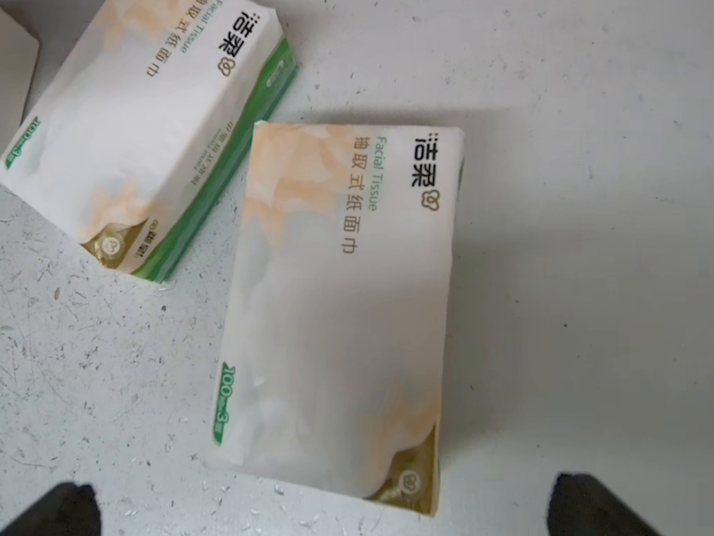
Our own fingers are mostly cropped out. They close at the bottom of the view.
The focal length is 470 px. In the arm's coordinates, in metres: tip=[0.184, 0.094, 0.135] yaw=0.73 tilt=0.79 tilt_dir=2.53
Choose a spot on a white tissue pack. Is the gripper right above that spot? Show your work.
White tissue pack: pixel (328, 389)
Going straight down, the gripper lands at: (363, 462)
Gap right in the image ≈ -0.013 m
Gap up in the image ≈ 0.023 m
Image right, in the arm's axes = (cos(yaw), sin(yaw)) = (cos(0.73), sin(0.73)) = (0.745, 0.667)
Image up, in the arm's axes = (-sin(yaw), cos(yaw)) = (-0.667, 0.745)
Move = gap right · image right + gap up · image up = -0.013 · (0.745, 0.667) + 0.023 · (-0.667, 0.745) = (-0.025, 0.008) m
Goal = tip + move = (0.184, 0.094) + (-0.025, 0.008) = (0.159, 0.102) m
Distance to move = √((-0.025)² + 0.008²) = 0.026 m
Lined up (within 0.02 m)? 0.026 ≥ 0.02, so no
